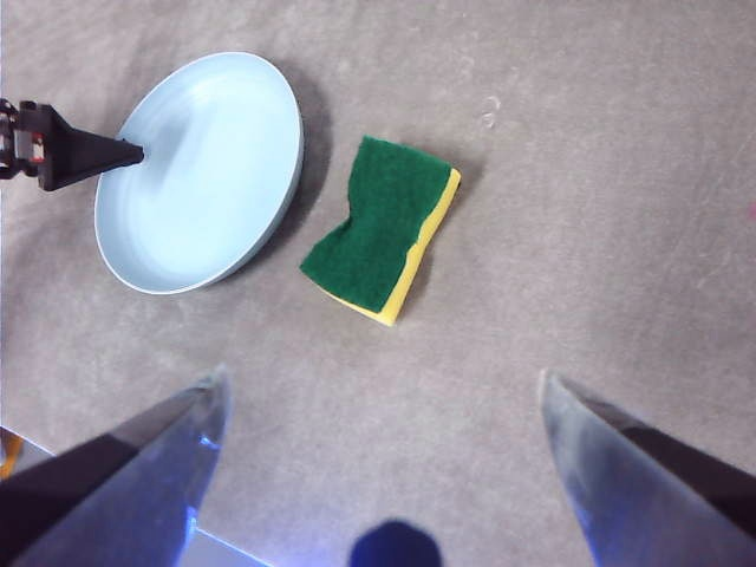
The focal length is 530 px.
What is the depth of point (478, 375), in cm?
30.1
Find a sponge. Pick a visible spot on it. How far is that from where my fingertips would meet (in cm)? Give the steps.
Where the fingertips would meet: pixel (386, 384), depth ≈ 13.4 cm
Sponge: pixel (363, 265), depth ≈ 31.2 cm
Ahead = object depth - fingertip depth = 31.2 - 13.4 = 17.8 cm
Right of the fingertips ≈ -1.4 cm
Down from the fingertips ≈ -3.6 cm
Total distance = √(ahead² + right² + down²) = √(17.8² + (-1.4)² + (-3.6)²) = 18.2 cm
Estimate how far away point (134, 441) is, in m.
0.075
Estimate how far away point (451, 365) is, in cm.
31.0
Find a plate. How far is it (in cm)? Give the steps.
Position in the image: (184, 215)
Edges: (142, 291), (259, 57)
Apparent size = √((259 - 142)² + (291 - 57)²) = 262 px
True size ≈ 19.9 cm
Depth = focal length · true size / apparent size = 530 · 19.9 / 262 = 40.3 cm
